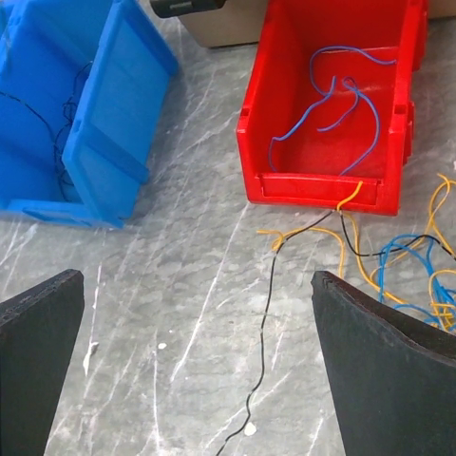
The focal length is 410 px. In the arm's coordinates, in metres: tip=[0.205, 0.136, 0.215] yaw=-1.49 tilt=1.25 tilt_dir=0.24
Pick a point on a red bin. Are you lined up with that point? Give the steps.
Red bin: pixel (317, 191)
Where the gripper would land if lowered straight down: (318, 331)
Gap right in the image ≈ 0.016 m
Gap up in the image ≈ 0.103 m
Image right, in the arm's axes = (cos(yaw), sin(yaw)) = (cos(-1.49), sin(-1.49)) = (0.081, -0.997)
Image up, in the arm's axes = (-sin(yaw), cos(yaw)) = (0.997, 0.081)
Move = gap right * image right + gap up * image up = 0.016 * (0.081, -0.997) + 0.103 * (0.997, 0.081) = (0.104, -0.008) m
Target = tip + move = (0.205, 0.136) + (0.104, -0.008) = (0.309, 0.128) m
Distance to move = sqrt(0.104^2 + (-0.008)^2) = 0.104 m
Lined up (within 0.02 m)? 0.104 >= 0.02, so no
